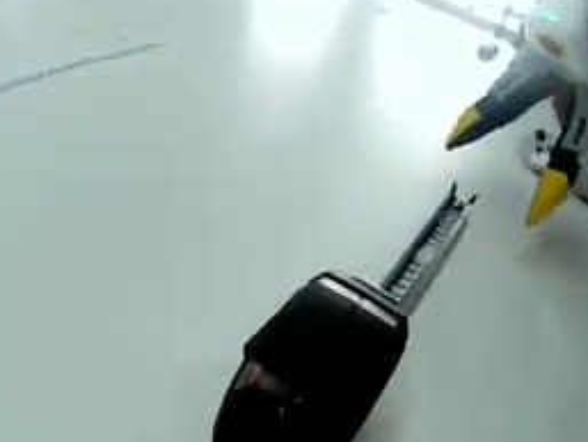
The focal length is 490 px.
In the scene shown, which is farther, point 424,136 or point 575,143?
point 424,136

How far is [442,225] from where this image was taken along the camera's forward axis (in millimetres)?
379

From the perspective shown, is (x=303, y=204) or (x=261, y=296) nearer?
(x=261, y=296)

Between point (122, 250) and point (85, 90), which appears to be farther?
point (85, 90)

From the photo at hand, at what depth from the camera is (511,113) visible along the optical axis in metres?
0.423

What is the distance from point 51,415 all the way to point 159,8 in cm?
77.0

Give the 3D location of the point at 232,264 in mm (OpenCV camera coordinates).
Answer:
(-38, 26, 292)

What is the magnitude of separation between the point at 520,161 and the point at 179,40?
0.495m

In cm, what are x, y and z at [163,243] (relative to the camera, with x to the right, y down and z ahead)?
(-8.0, 1.4, 29.0)

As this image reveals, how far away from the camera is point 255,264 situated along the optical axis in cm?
29.8

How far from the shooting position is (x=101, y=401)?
0.195 meters

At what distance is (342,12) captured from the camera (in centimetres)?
113.9

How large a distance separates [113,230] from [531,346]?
11.63 inches

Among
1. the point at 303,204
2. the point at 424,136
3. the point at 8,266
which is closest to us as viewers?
the point at 8,266

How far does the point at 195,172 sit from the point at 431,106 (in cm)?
43.3

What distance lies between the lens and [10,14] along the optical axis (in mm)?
623

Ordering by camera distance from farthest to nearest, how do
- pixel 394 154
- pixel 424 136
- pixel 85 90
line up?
pixel 424 136 > pixel 394 154 > pixel 85 90

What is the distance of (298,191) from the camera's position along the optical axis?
0.381 m

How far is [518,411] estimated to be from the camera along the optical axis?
255 millimetres

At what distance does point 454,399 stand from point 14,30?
26.87 inches

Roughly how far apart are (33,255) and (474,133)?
1.293 ft

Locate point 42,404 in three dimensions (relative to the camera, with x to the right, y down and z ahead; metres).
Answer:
(-0.112, 0.080, 0.183)

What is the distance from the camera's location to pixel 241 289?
27.7 cm
